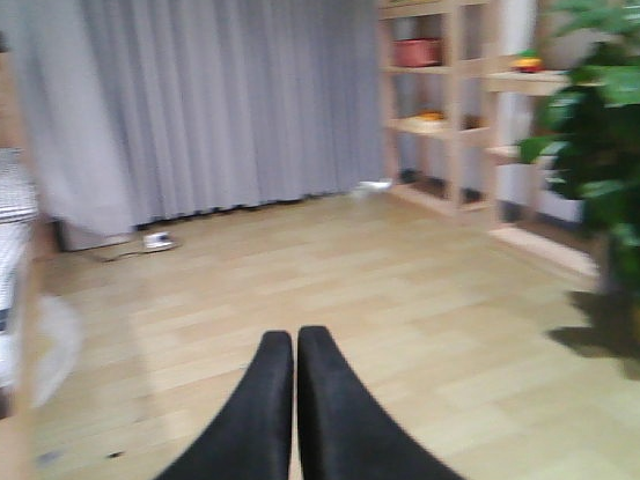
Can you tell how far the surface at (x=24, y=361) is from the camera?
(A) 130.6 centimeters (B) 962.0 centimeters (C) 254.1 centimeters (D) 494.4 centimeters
(A)

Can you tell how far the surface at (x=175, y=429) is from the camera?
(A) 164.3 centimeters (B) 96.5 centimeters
(A)

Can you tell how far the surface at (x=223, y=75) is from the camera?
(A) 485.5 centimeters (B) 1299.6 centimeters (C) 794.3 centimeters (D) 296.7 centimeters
(D)

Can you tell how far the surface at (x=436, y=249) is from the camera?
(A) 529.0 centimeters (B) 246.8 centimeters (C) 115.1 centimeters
(B)

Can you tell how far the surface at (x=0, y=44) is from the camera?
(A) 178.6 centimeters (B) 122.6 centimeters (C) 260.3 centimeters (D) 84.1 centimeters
(C)

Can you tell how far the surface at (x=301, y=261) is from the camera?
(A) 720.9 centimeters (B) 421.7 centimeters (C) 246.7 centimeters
(C)

